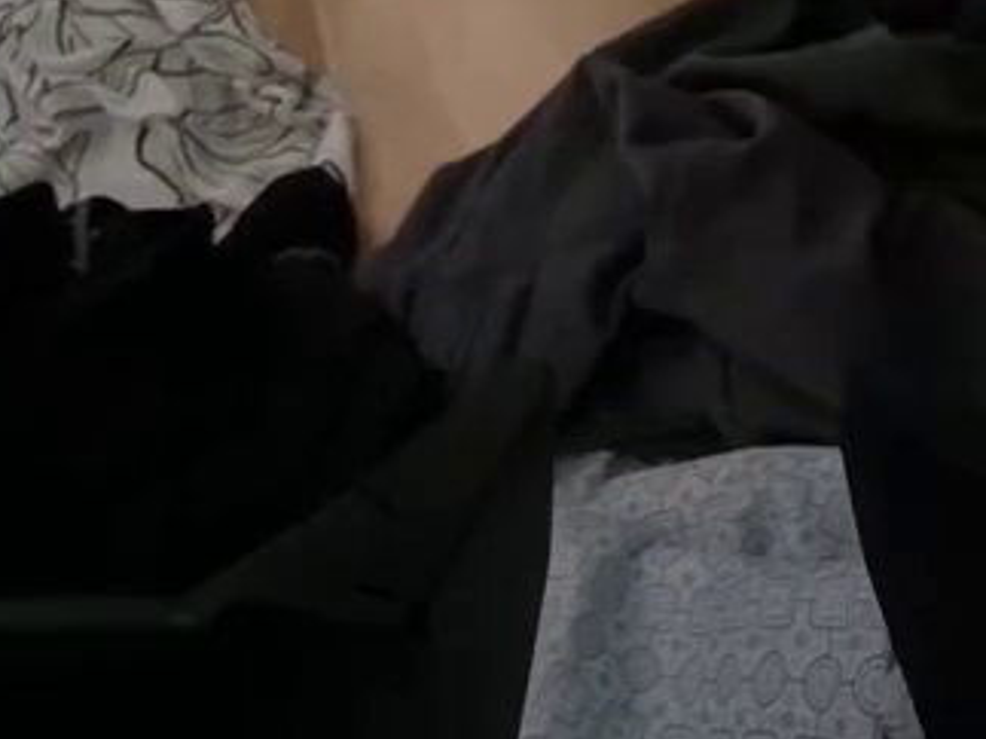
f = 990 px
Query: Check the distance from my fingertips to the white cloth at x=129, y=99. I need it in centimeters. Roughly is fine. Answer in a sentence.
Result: I'd put it at 30 cm.
